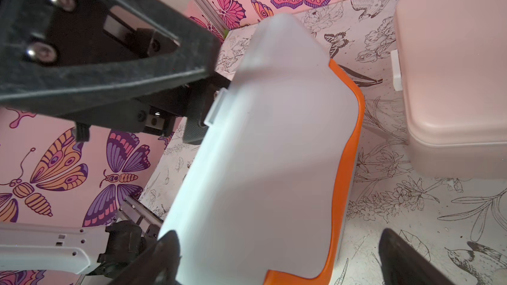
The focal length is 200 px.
> Does the lid @ (483, 33) sit on the left-hand side of the gripper in this picture? (yes/no)
no
> how far is the lid @ (483, 33) in front of gripper along the direction its pointing
No need to be exact. Spell it out.
one hundred sixty-seven millimetres
> Q: Based on the wrist camera image, which vertical direction must the end effector shift to point directly at the lid @ (483, 33)?
up
